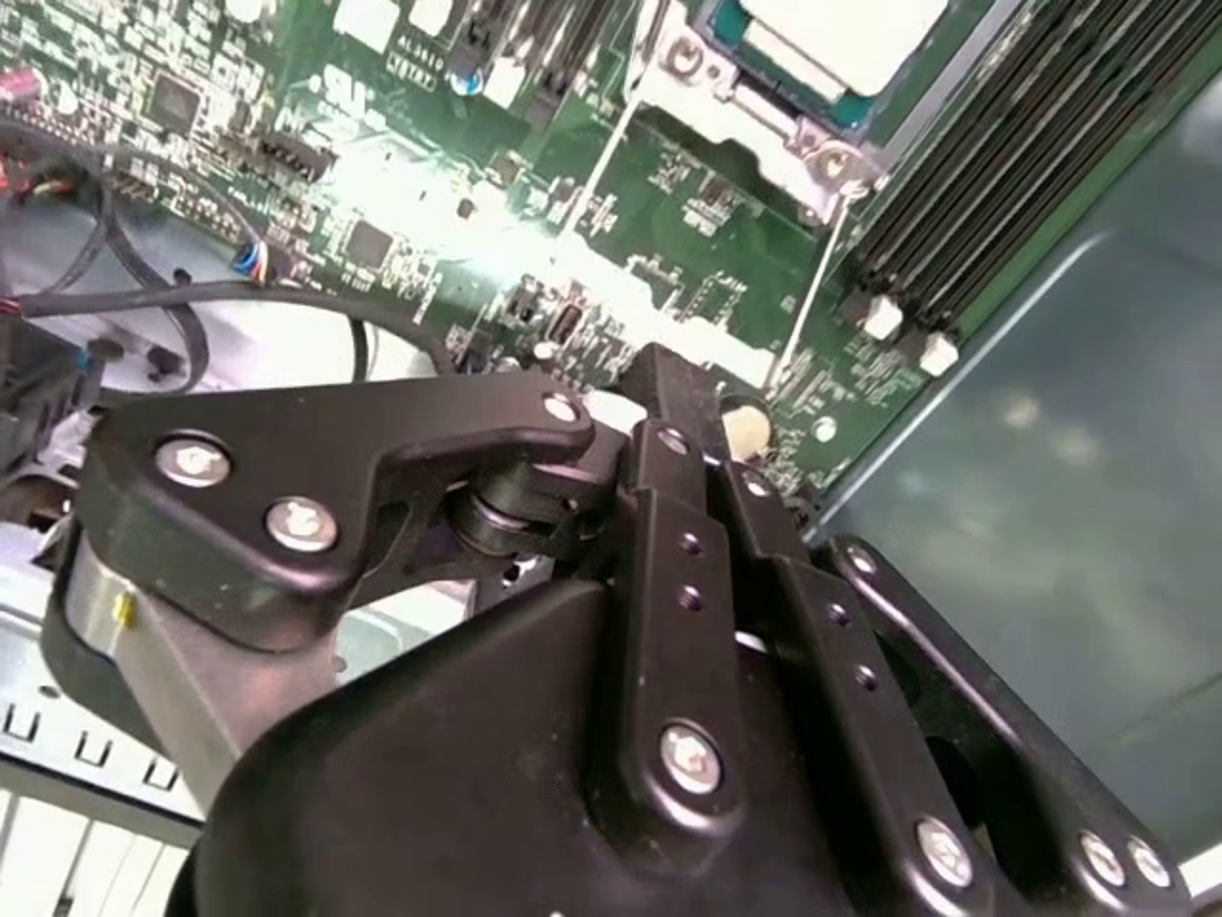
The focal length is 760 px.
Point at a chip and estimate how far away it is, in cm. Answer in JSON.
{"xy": [172, 104], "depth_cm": 19.6}
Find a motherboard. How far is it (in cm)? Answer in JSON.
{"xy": [799, 195], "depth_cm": 19.5}
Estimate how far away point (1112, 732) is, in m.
0.136
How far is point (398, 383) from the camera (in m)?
0.103
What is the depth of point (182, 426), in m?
0.076
